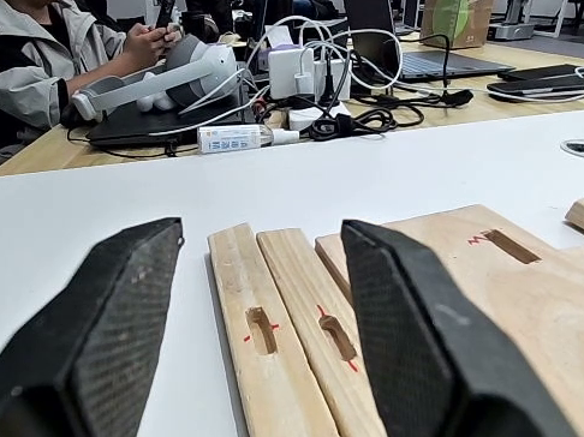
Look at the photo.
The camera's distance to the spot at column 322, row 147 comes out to 48.1 centimetres.
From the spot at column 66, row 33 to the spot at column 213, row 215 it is 95.1 centimetres.
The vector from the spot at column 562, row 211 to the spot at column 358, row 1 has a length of 70.3 centimetres.
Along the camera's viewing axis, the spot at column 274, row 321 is 19.8 centimetres out.
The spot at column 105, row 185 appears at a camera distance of 40.7 centimetres.
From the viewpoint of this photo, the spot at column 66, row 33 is 94.6 centimetres away.
